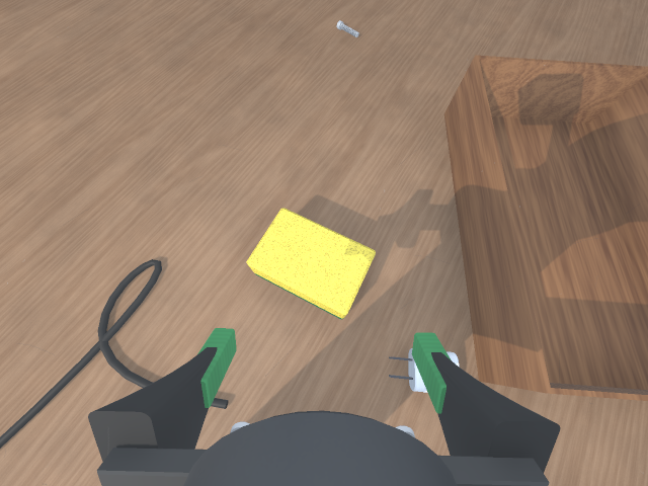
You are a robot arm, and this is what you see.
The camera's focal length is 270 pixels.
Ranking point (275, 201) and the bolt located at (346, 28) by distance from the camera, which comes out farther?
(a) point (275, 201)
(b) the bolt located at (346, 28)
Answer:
(b)
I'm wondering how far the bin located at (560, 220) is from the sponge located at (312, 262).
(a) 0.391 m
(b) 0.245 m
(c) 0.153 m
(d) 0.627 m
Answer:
(b)
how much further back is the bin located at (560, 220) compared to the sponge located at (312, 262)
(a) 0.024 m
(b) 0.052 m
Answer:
(b)
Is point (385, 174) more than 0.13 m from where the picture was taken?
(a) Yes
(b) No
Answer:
(a)
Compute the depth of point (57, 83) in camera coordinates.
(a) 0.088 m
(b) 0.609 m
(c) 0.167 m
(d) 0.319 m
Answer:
(d)
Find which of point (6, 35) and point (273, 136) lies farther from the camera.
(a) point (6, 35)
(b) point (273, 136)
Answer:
(a)
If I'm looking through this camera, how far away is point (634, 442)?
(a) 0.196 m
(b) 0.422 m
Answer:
(a)
